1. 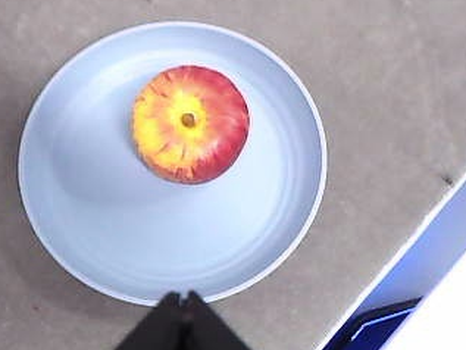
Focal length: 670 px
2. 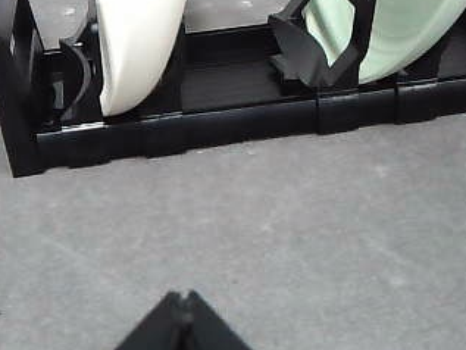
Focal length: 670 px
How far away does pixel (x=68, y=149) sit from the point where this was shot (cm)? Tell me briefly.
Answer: Around 34.9cm.
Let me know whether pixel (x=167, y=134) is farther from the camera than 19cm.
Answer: yes
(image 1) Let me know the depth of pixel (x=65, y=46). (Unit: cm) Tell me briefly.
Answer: It's 48.4cm away.
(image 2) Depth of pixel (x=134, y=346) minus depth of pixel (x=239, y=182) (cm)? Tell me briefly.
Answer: Roughly -23.8cm.
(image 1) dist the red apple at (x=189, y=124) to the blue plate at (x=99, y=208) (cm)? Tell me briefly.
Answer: About 8.7cm, straight-line.
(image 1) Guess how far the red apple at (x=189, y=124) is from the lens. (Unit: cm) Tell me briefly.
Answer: Somewhere near 39.6cm.
